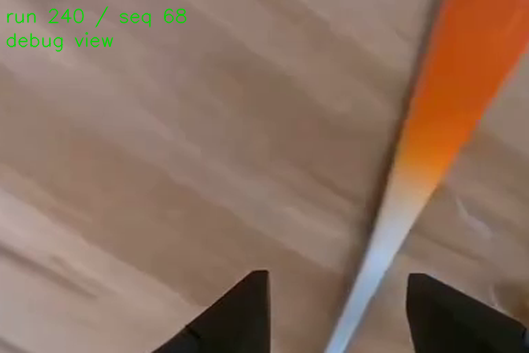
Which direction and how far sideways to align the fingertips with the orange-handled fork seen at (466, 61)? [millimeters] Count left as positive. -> -22
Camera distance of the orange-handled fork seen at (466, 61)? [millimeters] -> 91
